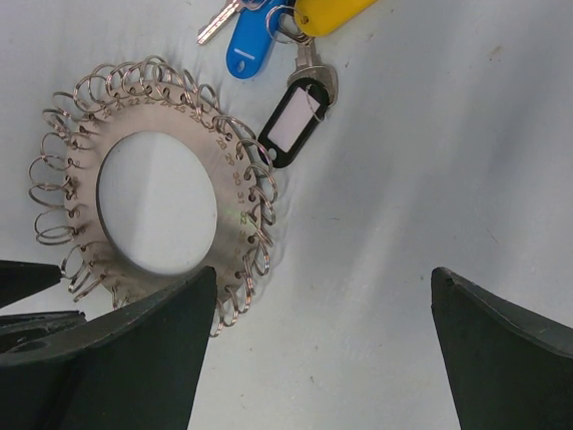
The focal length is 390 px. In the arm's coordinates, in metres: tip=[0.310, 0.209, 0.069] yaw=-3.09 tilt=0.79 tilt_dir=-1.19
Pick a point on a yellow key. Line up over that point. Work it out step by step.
Yellow key: at (324, 8)
Spot straight below the gripper: (355, 249)
Gap right in the image ≈ -0.012 m
Gap up in the image ≈ 0.111 m
Image right, in the arm's axes = (cos(yaw), sin(yaw)) = (cos(-3.09), sin(-3.09)) = (-0.999, -0.052)
Image up, in the arm's axes = (-sin(yaw), cos(yaw)) = (0.052, -0.999)
Move = gap right × image right + gap up × image up = -0.012 × (-0.999, -0.052) + 0.111 × (0.052, -0.999) = (0.018, -0.110) m
Goal = tip + move = (0.310, 0.209) + (0.018, -0.110) = (0.328, 0.099) m
Length of the move = √(0.018² + (-0.110)²) = 0.111 m
Lined up before moving (within 0.02 m)? 0.111 ≥ 0.02, so no
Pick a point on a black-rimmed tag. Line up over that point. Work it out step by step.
Black-rimmed tag: at (304, 105)
Spot straight below the gripper: (355, 249)
Gap right in the image ≈ -0.025 m
Gap up in the image ≈ 0.071 m
Image right, in the arm's axes = (cos(yaw), sin(yaw)) = (cos(-3.09), sin(-3.09)) = (-0.999, -0.052)
Image up, in the arm's axes = (-sin(yaw), cos(yaw)) = (0.052, -0.999)
Move = gap right × image right + gap up × image up = -0.025 × (-0.999, -0.052) + 0.071 × (0.052, -0.999) = (0.029, -0.070) m
Goal = tip + move = (0.310, 0.209) + (0.029, -0.070) = (0.339, 0.139) m
Length of the move = √(0.029² + (-0.070)²) = 0.076 m
Lined up before moving (within 0.02 m)? 0.076 ≥ 0.02, so no
